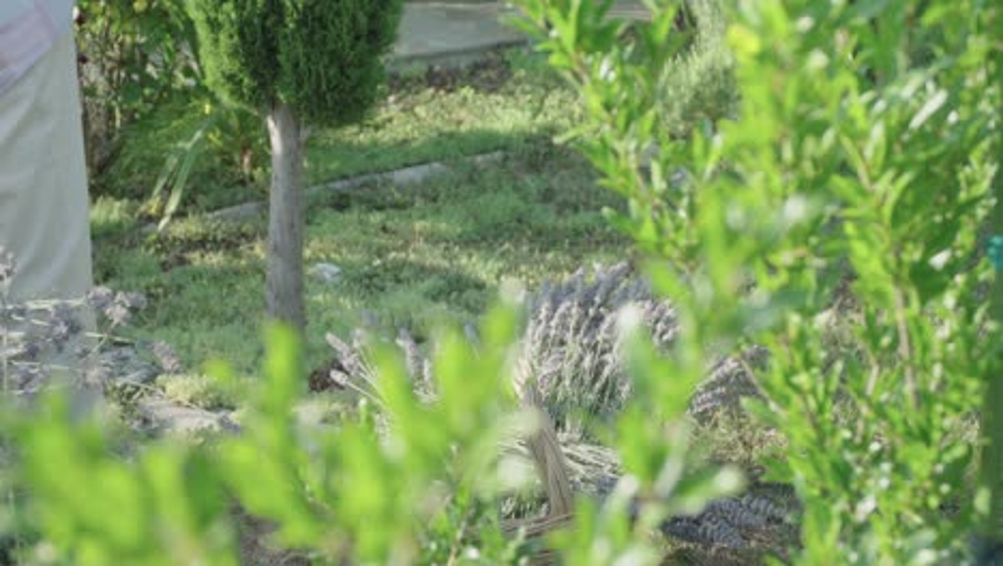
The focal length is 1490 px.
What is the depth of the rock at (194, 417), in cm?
402.3
